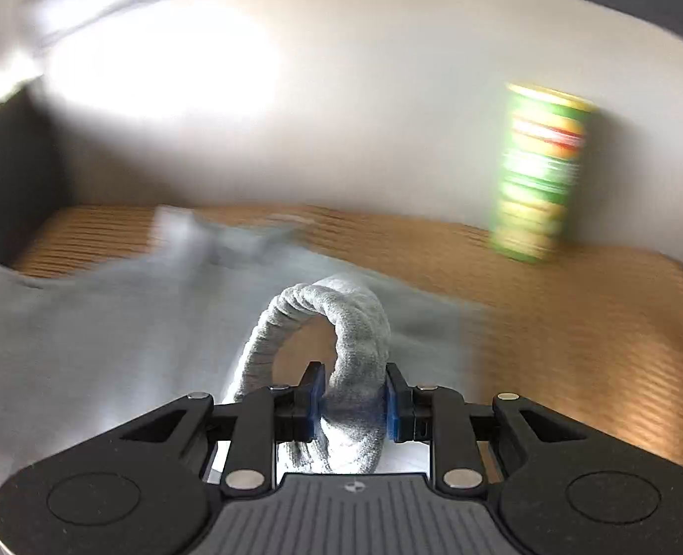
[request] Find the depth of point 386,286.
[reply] Approx. 38 cm.
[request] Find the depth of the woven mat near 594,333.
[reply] Approx. 36 cm.
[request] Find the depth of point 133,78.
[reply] Approx. 41 cm.
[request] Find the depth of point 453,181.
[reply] Approx. 44 cm.
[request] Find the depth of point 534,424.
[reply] Approx. 8 cm.
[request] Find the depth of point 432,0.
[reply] Approx. 30 cm.
